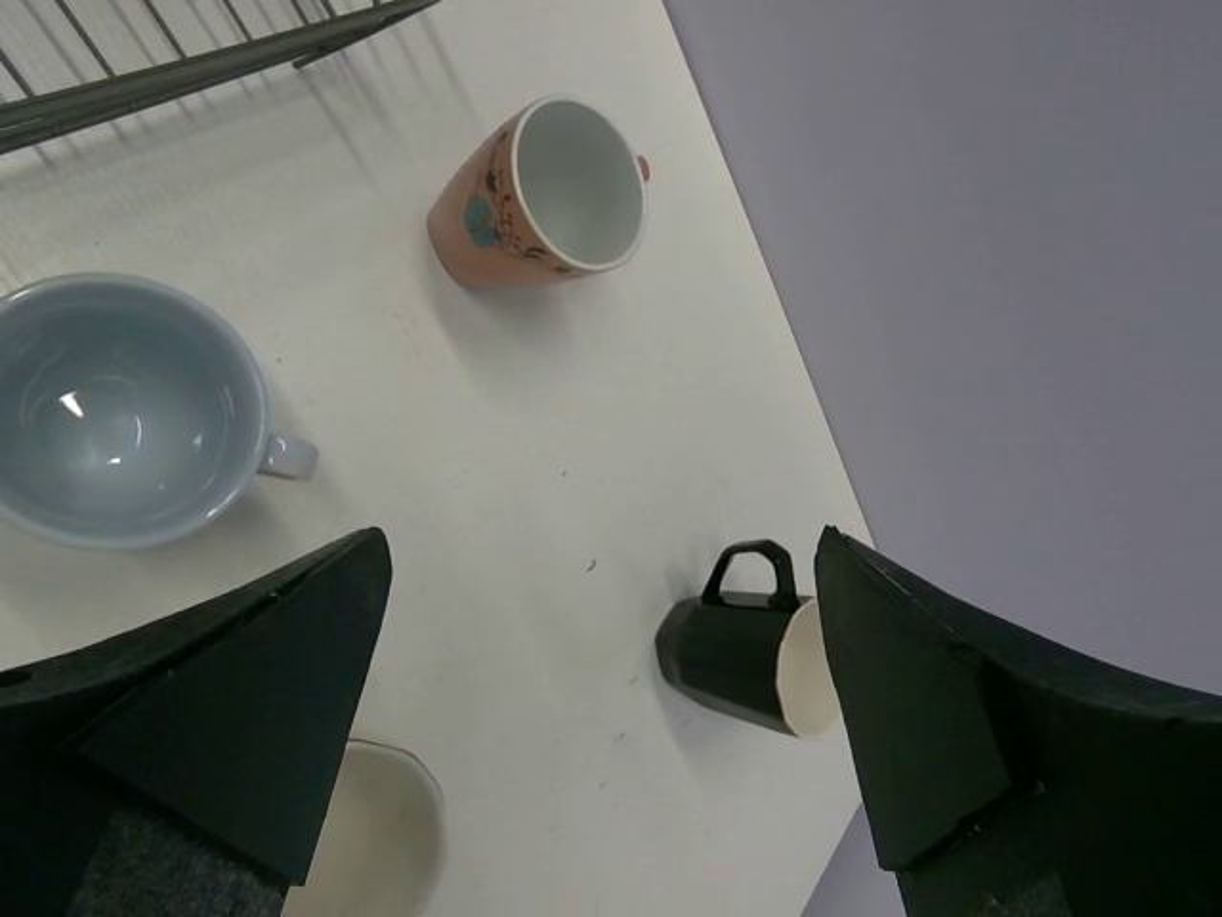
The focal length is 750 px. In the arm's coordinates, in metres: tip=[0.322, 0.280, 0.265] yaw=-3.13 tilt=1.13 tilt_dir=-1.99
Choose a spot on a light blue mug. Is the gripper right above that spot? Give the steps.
Light blue mug: pixel (126, 409)
Where the gripper would land: (249, 530)
Gap right in the image ≈ -0.053 m
Gap up in the image ≈ 0.048 m
Image right, in the arm's axes = (cos(yaw), sin(yaw)) = (cos(-3.13), sin(-3.13)) = (-1.000, -0.012)
Image up, in the arm's axes = (-sin(yaw), cos(yaw)) = (0.012, -1.000)
Move = gap right * image right + gap up * image up = -0.053 * (-1.000, -0.012) + 0.048 * (0.012, -1.000) = (0.054, -0.047) m
New position = tip + move = (0.322, 0.280) + (0.054, -0.047) = (0.376, 0.233) m
Distance to move = sqrt(0.054^2 + (-0.047)^2) = 0.072 m
Lined up (within 0.02 m)? 0.072 >= 0.02, so no
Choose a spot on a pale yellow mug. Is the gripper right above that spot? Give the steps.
Pale yellow mug: pixel (380, 822)
Where the gripper would land: (249, 530)
Gap right in the image ≈ 0.027 m
Gap up in the image ≈ -0.107 m
Image right, in the arm's axes = (cos(yaw), sin(yaw)) = (cos(-3.13), sin(-3.13)) = (-1.000, -0.012)
Image up, in the arm's axes = (-sin(yaw), cos(yaw)) = (0.012, -1.000)
Move = gap right * image right + gap up * image up = 0.027 * (-1.000, -0.012) + (-0.107) * (0.012, -1.000) = (-0.028, 0.107) m
New position = tip + move = (0.322, 0.280) + (-0.028, 0.107) = (0.294, 0.387) m
Distance to move = sqrt((-0.028)^2 + 0.107^2) = 0.111 m
Lined up (within 0.02 m)? 0.111 >= 0.02, so no
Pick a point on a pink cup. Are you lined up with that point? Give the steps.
Pink cup: pixel (543, 191)
Where the gripper would land: (249, 530)
Gap right in the image ≈ 0.121 m
Gap up in the image ≈ 0.177 m
Image right, in the arm's axes = (cos(yaw), sin(yaw)) = (cos(-3.13), sin(-3.13)) = (-1.000, -0.012)
Image up, in the arm's axes = (-sin(yaw), cos(yaw)) = (0.012, -1.000)
Move = gap right * image right + gap up * image up = 0.121 * (-1.000, -0.012) + 0.177 * (0.012, -1.000) = (-0.119, -0.178) m
New position = tip + move = (0.322, 0.280) + (-0.119, -0.178) = (0.203, 0.102) m
Distance to move = sqrt((-0.119)^2 + (-0.178)^2) = 0.214 m
Lined up (within 0.02 m)? 0.214 >= 0.02, so no
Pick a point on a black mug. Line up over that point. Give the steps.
Black mug: pixel (737, 660)
Where the gripper would land: (249, 530)
Gap right in the image ≈ 0.253 m
Gap up in the image ≈ -0.077 m
Image right, in the arm's axes = (cos(yaw), sin(yaw)) = (cos(-3.13), sin(-3.13)) = (-1.000, -0.012)
Image up, in the arm's axes = (-sin(yaw), cos(yaw)) = (0.012, -1.000)
Move = gap right * image right + gap up * image up = 0.253 * (-1.000, -0.012) + (-0.077) * (0.012, -1.000) = (-0.254, 0.074) m
New position = tip + move = (0.322, 0.280) + (-0.254, 0.074) = (0.068, 0.354) m
Distance to move = sqrt((-0.254)^2 + 0.074^2) = 0.265 m
Lined up before moving (within 0.02 m)? 0.265 >= 0.02, so no
